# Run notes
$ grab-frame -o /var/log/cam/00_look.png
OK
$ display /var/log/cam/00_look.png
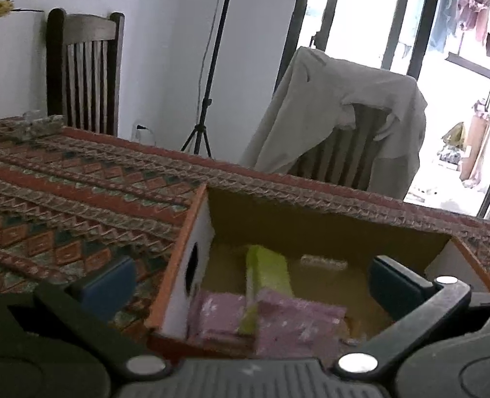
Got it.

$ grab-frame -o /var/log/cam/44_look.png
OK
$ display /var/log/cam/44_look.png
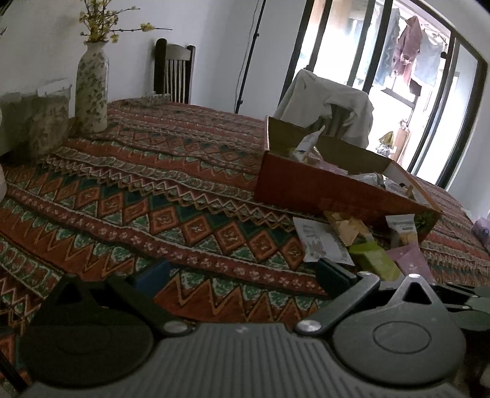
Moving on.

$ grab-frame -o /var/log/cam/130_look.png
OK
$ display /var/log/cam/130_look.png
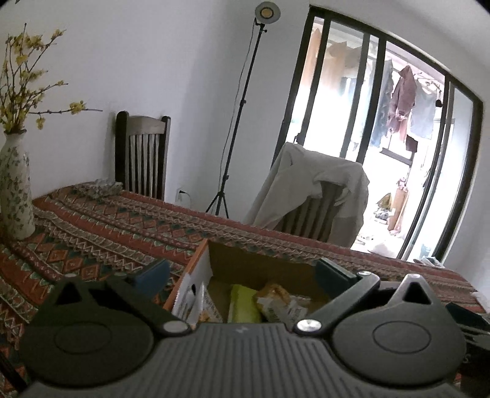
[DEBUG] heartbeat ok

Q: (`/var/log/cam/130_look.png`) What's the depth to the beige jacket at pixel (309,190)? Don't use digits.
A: one hundred ten centimetres
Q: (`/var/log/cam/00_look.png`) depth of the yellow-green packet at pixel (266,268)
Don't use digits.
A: thirty-five centimetres
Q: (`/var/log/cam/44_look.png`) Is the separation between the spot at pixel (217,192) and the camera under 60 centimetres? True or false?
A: true
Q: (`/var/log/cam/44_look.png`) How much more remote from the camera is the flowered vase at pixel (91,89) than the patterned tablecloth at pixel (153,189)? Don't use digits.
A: five centimetres
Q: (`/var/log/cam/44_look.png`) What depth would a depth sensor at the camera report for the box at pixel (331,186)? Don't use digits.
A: twenty-eight centimetres
